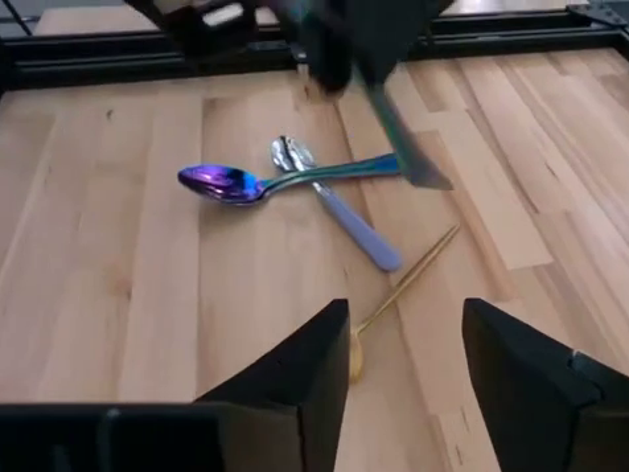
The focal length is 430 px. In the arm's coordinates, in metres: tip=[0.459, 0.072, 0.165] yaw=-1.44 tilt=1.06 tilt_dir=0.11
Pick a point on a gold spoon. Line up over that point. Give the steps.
Gold spoon: pixel (402, 286)
Spot straight below the gripper: (381, 470)
Error right in the picture ~ 0.017 m
Error up in the picture ~ 0.121 m
Picture right, in the arm's axes = (cos(yaw), sin(yaw)) = (cos(-1.44), sin(-1.44)) = (0.130, -0.991)
Picture up, in the arm's axes = (-sin(yaw), cos(yaw)) = (0.991, 0.130)
Move = error right * picture right + error up * picture up = 0.017 * (0.130, -0.991) + 0.121 * (0.991, 0.130) = (0.122, -0.001) m
Target = tip + move = (0.459, 0.072) + (0.122, -0.001) = (0.581, 0.071) m
Length of the move = sqrt(0.122**2 + (-0.001)**2) = 0.122 m
Lined up already (within 0.02 m)? 0.122 >= 0.02, so no
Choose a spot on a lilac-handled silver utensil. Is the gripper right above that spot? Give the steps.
Lilac-handled silver utensil: pixel (342, 217)
Spot straight below the gripper: (381, 470)
Error right in the picture ~ -0.029 m
Error up in the picture ~ 0.182 m
Picture right, in the arm's axes = (cos(yaw), sin(yaw)) = (cos(-1.44), sin(-1.44)) = (0.130, -0.991)
Picture up, in the arm's axes = (-sin(yaw), cos(yaw)) = (0.991, 0.130)
Move = error right * picture right + error up * picture up = -0.029 * (0.130, -0.991) + 0.182 * (0.991, 0.130) = (0.177, 0.052) m
Target = tip + move = (0.459, 0.072) + (0.177, 0.052) = (0.636, 0.124) m
Length of the move = sqrt(0.177**2 + 0.052**2) = 0.184 m
Lined up (within 0.02 m)? 0.184 >= 0.02, so no
